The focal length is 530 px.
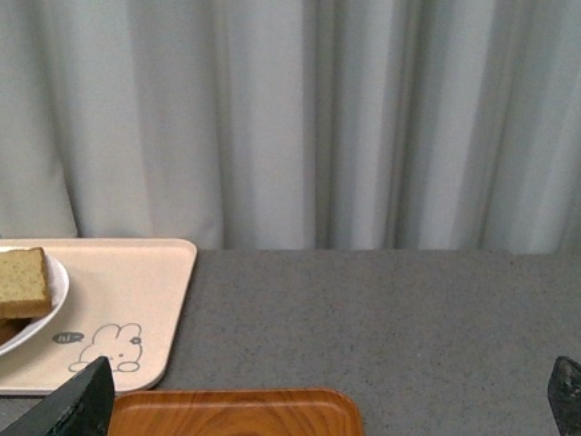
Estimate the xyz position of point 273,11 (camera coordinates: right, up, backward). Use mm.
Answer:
(-18, 217, -569)

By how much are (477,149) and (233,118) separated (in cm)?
29.9

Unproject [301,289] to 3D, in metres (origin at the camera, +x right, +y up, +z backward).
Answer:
(0.012, -0.085, -0.627)

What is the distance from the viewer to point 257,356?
51.6 cm

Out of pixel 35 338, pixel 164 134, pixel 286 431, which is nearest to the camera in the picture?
pixel 286 431

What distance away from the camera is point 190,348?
527 millimetres

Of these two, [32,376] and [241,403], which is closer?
[241,403]

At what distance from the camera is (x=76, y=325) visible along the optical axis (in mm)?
555

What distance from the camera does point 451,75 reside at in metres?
0.623

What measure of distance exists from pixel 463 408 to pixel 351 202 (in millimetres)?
311

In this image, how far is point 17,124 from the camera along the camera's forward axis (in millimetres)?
605

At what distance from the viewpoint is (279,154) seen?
64.6 centimetres

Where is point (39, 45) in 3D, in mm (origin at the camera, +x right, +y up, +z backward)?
(-278, 190, -588)

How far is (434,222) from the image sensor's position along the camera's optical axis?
0.701 m

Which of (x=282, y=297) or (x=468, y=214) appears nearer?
(x=282, y=297)

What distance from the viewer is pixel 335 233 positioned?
0.722 metres

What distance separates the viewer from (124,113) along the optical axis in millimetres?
607

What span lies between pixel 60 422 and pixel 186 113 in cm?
57.0

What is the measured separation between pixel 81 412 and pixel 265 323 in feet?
1.603

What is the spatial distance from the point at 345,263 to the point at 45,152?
39.2 centimetres

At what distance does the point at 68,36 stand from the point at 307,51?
26.1 cm

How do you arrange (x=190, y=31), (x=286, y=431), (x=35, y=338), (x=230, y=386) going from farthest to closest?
(x=190, y=31)
(x=35, y=338)
(x=230, y=386)
(x=286, y=431)

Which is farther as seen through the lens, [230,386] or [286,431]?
[230,386]
